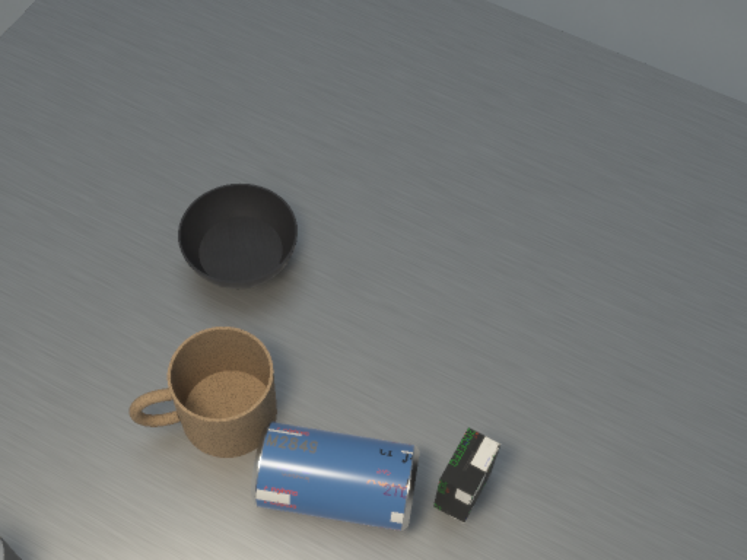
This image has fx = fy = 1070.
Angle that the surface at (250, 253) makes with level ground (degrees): 0°
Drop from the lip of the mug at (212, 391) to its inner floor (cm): 7.3 cm
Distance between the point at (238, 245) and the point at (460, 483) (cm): 31.5 cm
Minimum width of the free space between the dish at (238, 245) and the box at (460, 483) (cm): 22.1 cm
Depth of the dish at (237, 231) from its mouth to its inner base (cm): 3.1 cm
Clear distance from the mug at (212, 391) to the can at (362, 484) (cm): 0.5 cm
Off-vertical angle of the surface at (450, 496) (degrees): 0°
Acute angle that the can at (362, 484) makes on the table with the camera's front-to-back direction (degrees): 83°
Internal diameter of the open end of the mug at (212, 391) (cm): 7.7 cm
